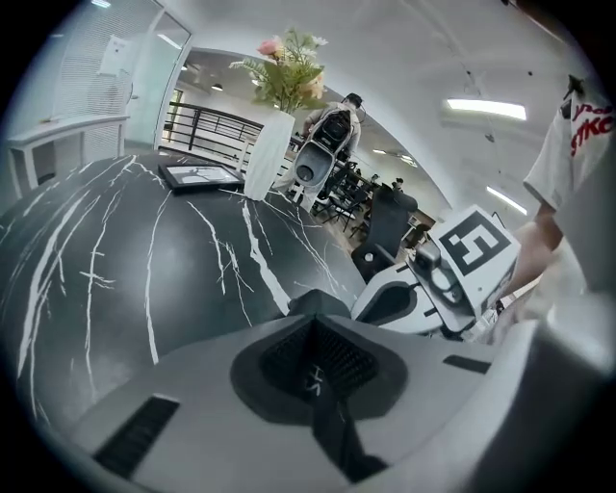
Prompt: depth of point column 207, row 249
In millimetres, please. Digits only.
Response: 173

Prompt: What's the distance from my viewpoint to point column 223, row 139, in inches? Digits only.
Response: 94.7

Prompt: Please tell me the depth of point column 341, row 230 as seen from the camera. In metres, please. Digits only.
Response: 2.573

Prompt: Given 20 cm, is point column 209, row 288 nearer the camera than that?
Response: Yes

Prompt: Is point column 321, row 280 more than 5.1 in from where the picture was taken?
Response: Yes

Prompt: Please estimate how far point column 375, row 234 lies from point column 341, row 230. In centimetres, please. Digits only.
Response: 152.2

